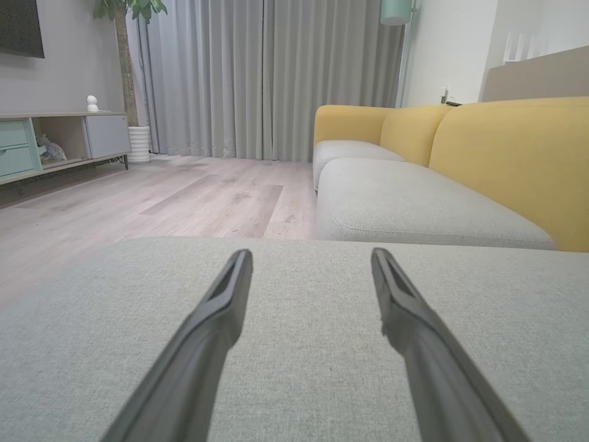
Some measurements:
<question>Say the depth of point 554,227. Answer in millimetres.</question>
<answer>736</answer>
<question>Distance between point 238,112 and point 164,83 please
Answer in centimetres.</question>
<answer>92.7</answer>
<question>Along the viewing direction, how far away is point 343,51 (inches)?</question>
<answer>133.8</answer>
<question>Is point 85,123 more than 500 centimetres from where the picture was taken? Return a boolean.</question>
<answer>false</answer>
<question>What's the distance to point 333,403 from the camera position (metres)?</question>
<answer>0.205</answer>
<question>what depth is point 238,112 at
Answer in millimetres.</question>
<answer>3687</answer>
